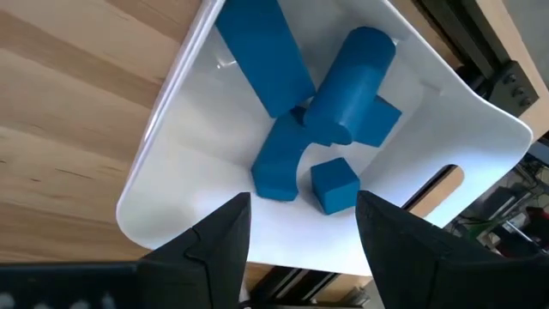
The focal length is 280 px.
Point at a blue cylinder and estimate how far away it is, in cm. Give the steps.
Position in the image: (347, 90)
Edge pixels: (325, 136), (378, 30)
Span in the image = √((378 - 325)² + (136 - 30)²) = 119 px
Real span ≈ 6.6 cm
Distance = focal length × real span / span in the image = 280 × 6.6 / 119 = 15.5 cm
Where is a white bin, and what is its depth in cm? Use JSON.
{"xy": [210, 123], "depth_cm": 18.3}
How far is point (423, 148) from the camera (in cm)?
21.8
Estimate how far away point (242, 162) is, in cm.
20.9
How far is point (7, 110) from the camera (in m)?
0.148
